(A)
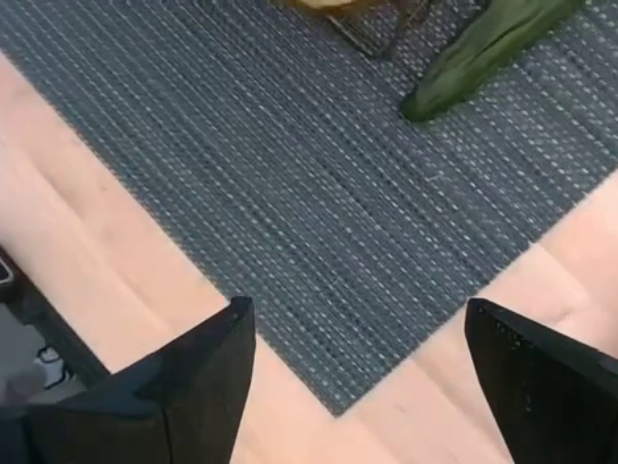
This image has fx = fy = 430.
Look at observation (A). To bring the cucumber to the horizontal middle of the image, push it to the left.
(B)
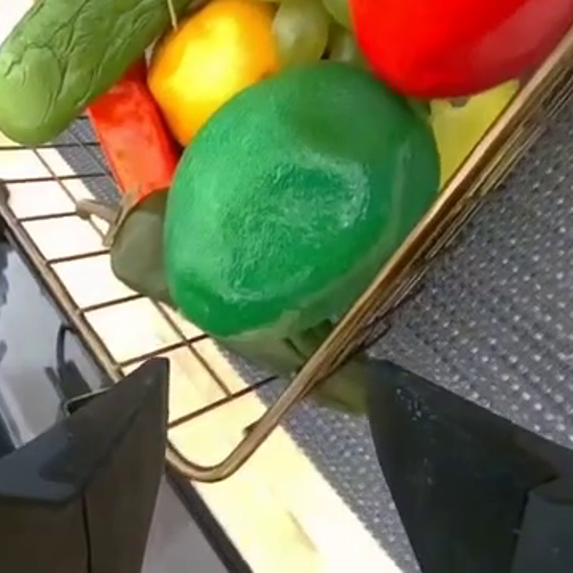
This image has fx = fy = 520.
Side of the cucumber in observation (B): left.
